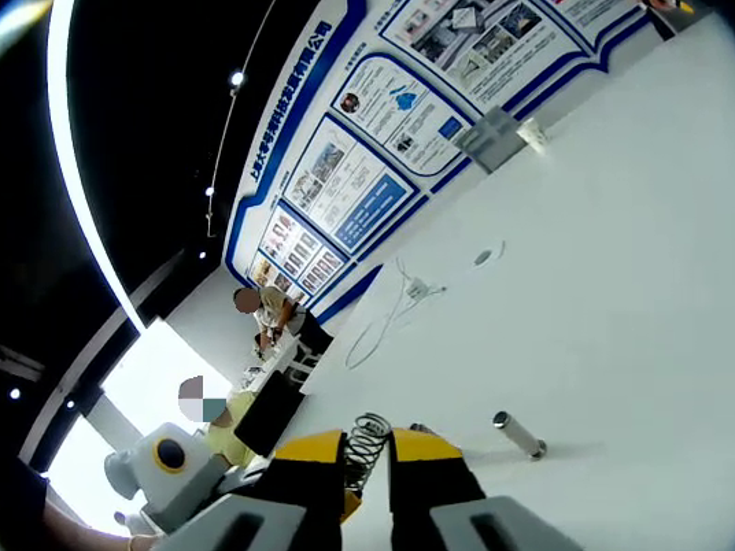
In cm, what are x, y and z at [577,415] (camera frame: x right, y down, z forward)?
(15.1, 9.7, 14.7)

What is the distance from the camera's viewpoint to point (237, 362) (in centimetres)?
429.5

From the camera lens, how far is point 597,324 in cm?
18.8

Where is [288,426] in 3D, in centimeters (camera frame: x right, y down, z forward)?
(-21.5, 40.7, 68.3)

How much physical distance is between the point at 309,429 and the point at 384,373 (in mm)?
238

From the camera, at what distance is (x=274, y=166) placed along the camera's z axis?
2882mm

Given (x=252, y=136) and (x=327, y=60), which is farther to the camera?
(x=252, y=136)

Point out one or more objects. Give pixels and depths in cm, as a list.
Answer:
- metal pin (517, 436): 14.6 cm

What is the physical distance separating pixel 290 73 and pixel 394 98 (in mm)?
1007

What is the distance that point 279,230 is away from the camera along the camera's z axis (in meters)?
3.557

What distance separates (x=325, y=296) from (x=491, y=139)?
122.31 inches

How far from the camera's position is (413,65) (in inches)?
65.99

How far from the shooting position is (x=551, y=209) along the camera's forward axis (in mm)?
396

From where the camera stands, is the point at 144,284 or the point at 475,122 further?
the point at 144,284

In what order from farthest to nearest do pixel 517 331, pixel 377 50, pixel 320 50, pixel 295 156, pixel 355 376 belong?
pixel 295 156 > pixel 320 50 > pixel 377 50 > pixel 355 376 > pixel 517 331

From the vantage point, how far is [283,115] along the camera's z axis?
2.401 m

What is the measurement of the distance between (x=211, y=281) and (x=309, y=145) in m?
3.405

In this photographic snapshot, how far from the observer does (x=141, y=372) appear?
332.4 cm
